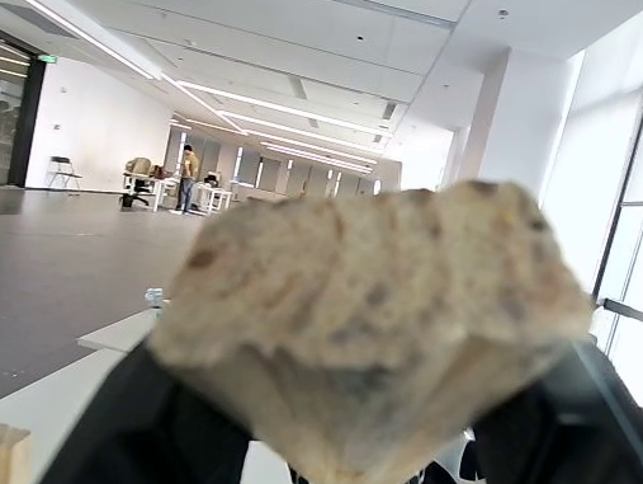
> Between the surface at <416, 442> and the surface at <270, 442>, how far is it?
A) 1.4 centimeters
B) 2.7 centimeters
B)
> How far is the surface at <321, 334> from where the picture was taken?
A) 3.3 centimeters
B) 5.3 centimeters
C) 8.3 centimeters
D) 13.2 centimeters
B)
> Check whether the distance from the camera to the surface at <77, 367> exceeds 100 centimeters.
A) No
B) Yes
A)
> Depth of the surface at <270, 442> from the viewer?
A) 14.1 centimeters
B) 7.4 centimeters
B)
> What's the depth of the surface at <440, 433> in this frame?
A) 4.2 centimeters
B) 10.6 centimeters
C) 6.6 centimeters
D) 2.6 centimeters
C)
